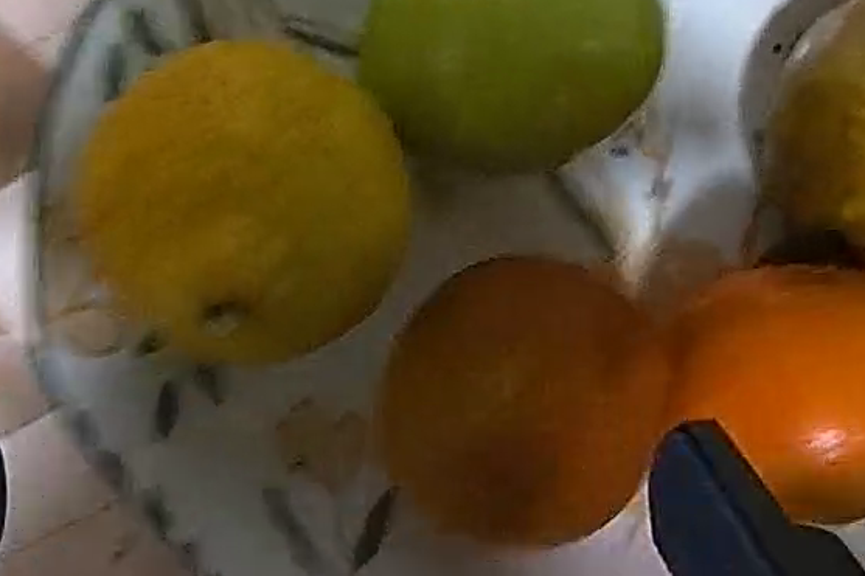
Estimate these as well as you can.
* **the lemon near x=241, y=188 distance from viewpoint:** 143 millimetres.
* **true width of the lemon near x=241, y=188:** 54 millimetres.
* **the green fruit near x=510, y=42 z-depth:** 159 millimetres.
